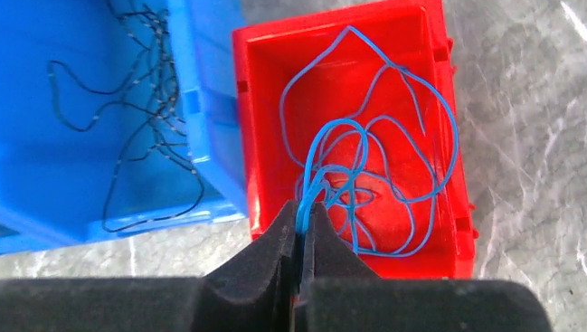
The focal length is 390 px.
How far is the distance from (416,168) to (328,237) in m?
0.187

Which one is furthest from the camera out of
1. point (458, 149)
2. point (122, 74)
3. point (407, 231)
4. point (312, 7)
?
point (122, 74)

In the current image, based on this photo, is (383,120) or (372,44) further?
(383,120)

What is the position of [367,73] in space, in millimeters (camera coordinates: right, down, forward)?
(54, -67, 280)

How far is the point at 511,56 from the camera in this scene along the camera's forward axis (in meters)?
0.257

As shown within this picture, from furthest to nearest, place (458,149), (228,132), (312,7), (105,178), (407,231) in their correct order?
(105,178)
(312,7)
(407,231)
(228,132)
(458,149)

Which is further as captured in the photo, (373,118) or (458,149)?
(373,118)

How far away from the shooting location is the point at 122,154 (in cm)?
33.7

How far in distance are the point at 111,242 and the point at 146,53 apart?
6.57 inches

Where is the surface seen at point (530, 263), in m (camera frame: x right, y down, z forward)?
(0.161, 0.067, 0.256)

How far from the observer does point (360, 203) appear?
11.00 inches

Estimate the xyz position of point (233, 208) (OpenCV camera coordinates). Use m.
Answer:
(-0.038, 0.028, 0.260)

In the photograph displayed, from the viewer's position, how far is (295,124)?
0.956 ft

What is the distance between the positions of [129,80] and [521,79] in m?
0.307

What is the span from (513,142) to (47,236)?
32.6cm

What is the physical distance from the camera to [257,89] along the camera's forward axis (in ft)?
0.778

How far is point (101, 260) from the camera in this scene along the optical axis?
359mm

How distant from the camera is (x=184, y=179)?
0.327 metres

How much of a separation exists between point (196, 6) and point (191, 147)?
8.8cm

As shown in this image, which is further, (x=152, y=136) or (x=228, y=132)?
(x=152, y=136)

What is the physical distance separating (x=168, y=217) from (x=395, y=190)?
156 mm

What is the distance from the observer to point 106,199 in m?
0.315

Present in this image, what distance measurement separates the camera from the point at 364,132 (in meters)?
0.278
